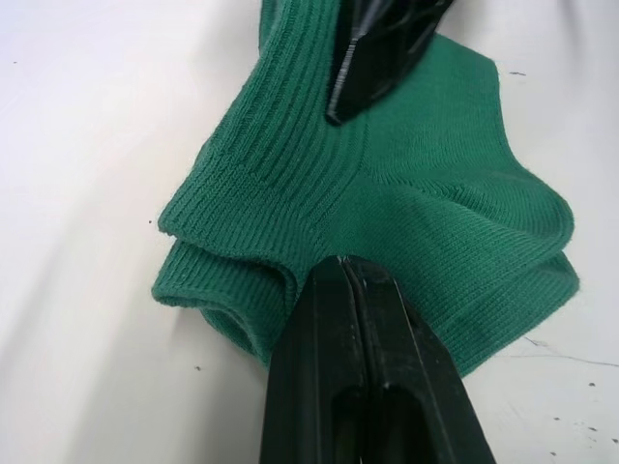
<question>In this picture, how far from the camera is the point at (232,182)? I need it in centimeters. Tell me briefly.</question>
<answer>The point at (232,182) sits 8.3cm from the camera.</answer>
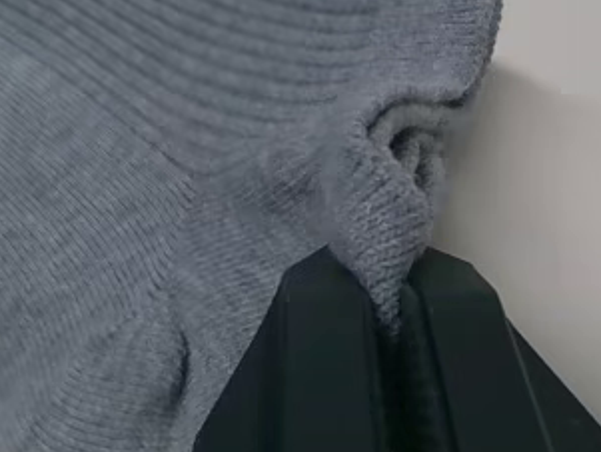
<question>In this picture, how far from the camera is the point at (286,175)? I need it in centimeters. Tell me briefly.</question>
<answer>The point at (286,175) sits 10.2cm from the camera.</answer>
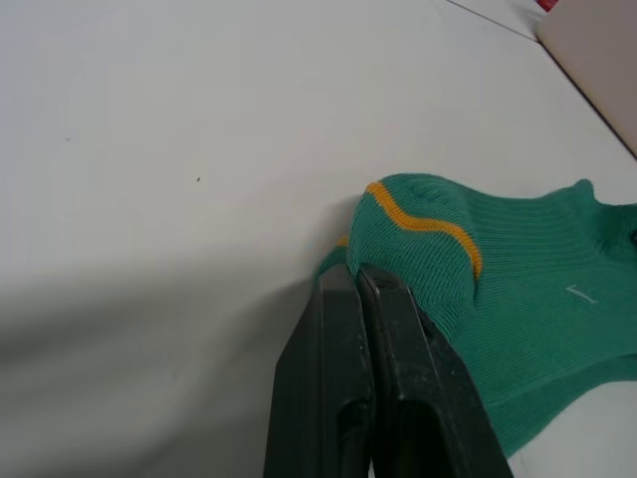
<question>In this picture, how far from the camera is the point at (241,340)? I need it in centimeters. Tell me briefly.</question>
<answer>The point at (241,340) sits 10.0cm from the camera.</answer>
